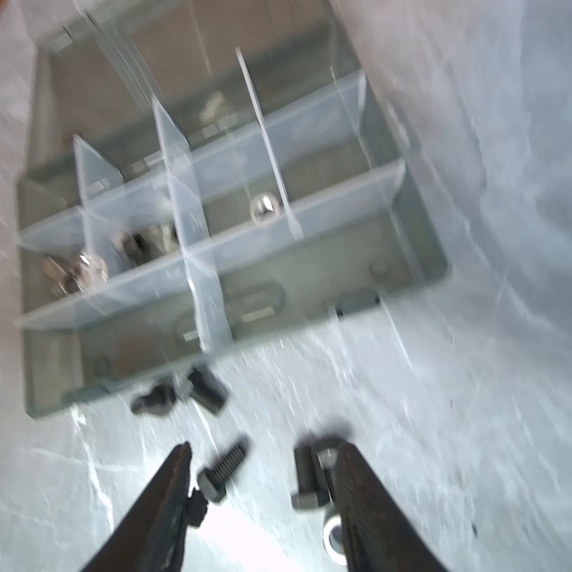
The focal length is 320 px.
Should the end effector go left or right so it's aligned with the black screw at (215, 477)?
Left

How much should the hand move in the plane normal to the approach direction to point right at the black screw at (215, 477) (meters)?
Left 0.031 meters, down 0.124 meters

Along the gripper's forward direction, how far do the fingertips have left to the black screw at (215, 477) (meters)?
About 0.076 meters

